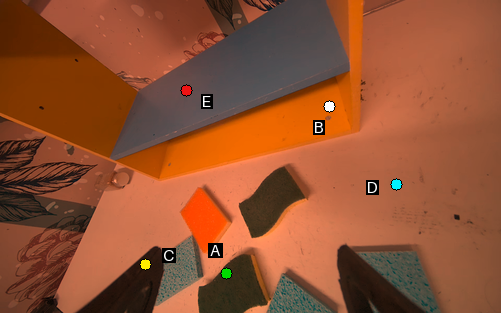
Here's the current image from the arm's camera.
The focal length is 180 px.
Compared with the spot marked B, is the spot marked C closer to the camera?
yep
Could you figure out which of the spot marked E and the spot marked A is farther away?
spot marked E
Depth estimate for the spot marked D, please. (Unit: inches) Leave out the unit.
9.8
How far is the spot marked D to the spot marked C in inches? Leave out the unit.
12.0
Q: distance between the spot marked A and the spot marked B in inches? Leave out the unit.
13.0
